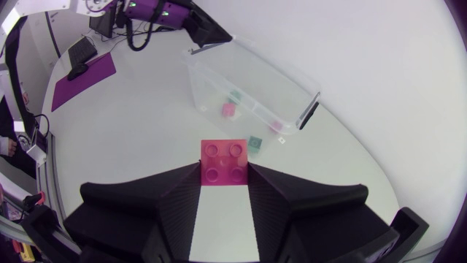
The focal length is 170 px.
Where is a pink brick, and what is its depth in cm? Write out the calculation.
Location: (224, 153)
Opposite edges: (224, 139), (224, 185)
Size in pixels = 185 - 139 = 46 px
Real size: about 3.0 cm
Depth = focal length * real size / size in pixels = 170 * 3.0 / 46 = 11.1 cm
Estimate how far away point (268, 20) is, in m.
0.565
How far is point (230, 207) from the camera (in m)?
0.315
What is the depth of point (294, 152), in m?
0.414
